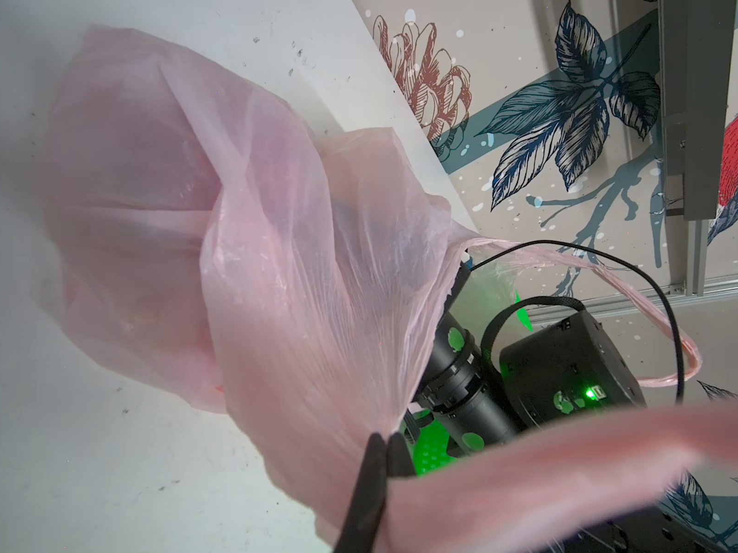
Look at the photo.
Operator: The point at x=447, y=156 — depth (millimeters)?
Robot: The camera is 656 mm from the point at x=447, y=156.
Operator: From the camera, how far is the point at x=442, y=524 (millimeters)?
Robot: Around 69 mm.
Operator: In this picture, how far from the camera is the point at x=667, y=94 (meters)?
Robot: 0.363 m from the camera.
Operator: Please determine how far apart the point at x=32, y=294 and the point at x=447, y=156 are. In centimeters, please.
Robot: It's about 65.0 cm.
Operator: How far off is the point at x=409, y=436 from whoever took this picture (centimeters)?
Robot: It's roughly 35.4 cm from the lens.
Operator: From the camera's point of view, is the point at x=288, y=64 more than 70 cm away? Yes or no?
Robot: no
